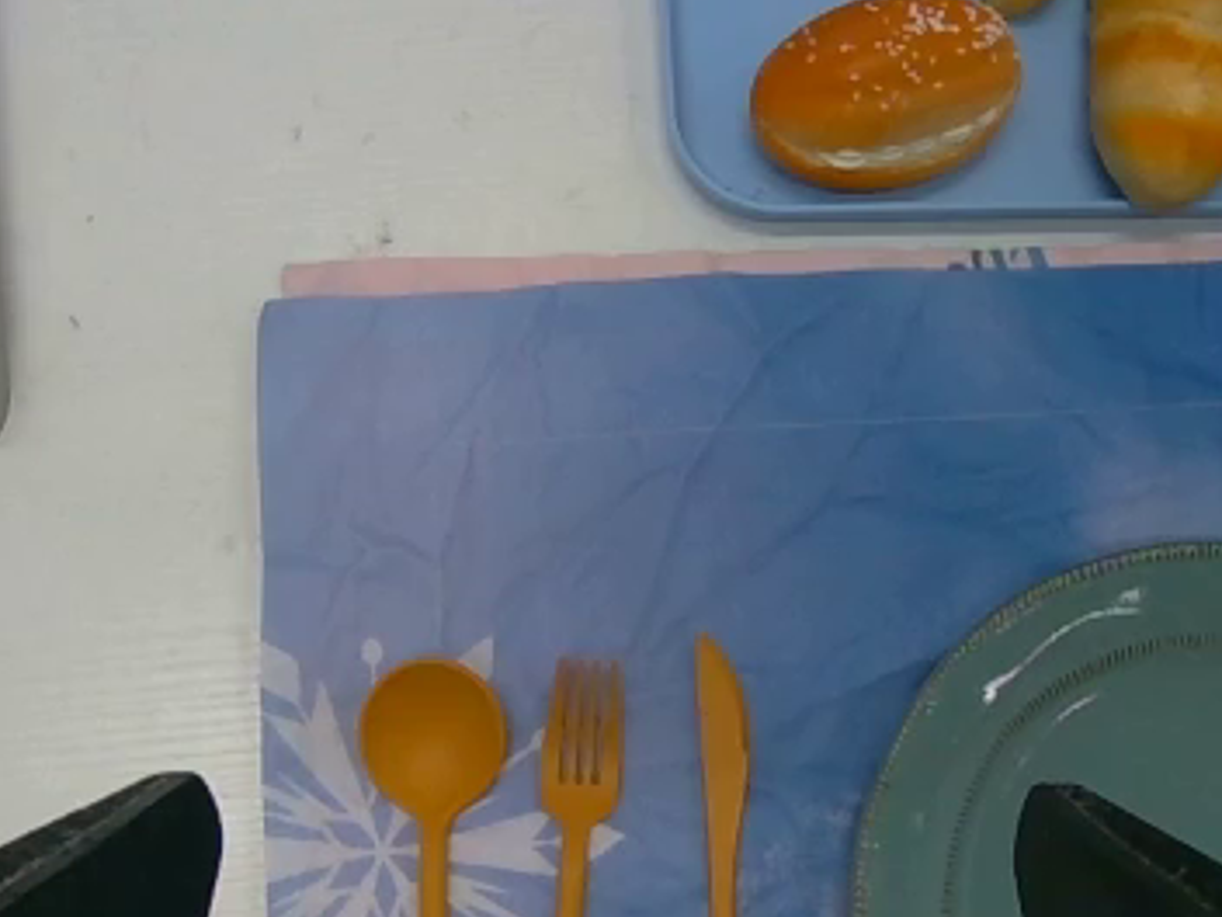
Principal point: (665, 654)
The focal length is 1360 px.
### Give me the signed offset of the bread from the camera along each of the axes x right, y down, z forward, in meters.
(0.062, -0.163, 0.390)

